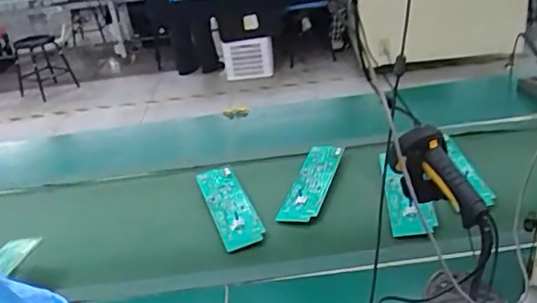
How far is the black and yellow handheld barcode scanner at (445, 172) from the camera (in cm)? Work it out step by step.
Edge pixels: (408, 131), (468, 228)
Real size ≈ 15.9 cm
Size in the image = √((468 - 408)² + (228 - 131)²) = 114 px
Focal length ≈ 530 px
Depth = focal length · real size / size in the image = 530 · 15.9 / 114 = 73.9 cm
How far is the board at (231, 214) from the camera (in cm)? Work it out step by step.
Edge pixels: (214, 169), (248, 246)
Real size ≈ 17.6 cm
Size in the image = √((248 - 214)² + (246 - 169)²) = 84 px
Depth = focal length · real size / size in the image = 530 · 17.6 / 84 = 111.0 cm
